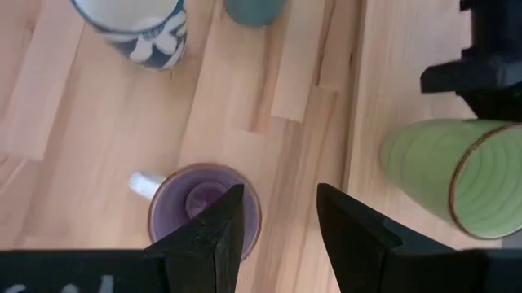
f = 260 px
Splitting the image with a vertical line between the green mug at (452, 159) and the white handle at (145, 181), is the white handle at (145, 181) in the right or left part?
Left.
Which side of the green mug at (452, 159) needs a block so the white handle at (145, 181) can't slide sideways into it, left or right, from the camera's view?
Left.
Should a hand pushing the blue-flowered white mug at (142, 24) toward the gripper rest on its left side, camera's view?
Yes.
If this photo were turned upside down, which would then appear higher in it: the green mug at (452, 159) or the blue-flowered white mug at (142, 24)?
The green mug.
